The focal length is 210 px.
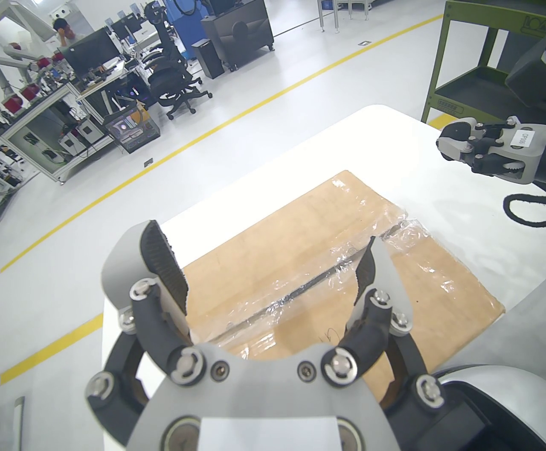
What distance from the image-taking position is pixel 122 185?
210.2cm

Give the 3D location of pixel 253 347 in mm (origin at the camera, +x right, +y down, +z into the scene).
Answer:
(-14, 131, 221)

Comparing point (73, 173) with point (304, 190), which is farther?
point (73, 173)

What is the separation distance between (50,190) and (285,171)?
387.4 centimetres

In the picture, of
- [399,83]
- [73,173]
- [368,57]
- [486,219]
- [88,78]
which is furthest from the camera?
[73,173]

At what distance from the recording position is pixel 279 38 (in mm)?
3205

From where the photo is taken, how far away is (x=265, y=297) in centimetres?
24.6

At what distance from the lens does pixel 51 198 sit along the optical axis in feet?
8.43

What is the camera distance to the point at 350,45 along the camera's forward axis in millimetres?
2328

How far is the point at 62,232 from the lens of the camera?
2.00 metres

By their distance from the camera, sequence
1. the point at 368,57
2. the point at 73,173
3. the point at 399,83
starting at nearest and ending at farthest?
the point at 399,83
the point at 368,57
the point at 73,173

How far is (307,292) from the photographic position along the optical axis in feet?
0.77

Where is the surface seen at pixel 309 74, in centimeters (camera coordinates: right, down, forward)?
(48.6, -170.2, 219.4)

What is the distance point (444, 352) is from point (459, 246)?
276 mm

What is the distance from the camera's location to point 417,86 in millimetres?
1580

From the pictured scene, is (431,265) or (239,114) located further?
(239,114)

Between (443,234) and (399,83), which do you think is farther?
(399,83)

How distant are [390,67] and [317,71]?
0.75m

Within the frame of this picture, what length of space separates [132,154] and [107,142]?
576mm

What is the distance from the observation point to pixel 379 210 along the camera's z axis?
0.26 meters

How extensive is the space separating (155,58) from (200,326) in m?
3.17

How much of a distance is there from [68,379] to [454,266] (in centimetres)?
186.7

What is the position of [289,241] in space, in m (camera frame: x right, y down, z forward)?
(0.032, 0.019, 0.278)
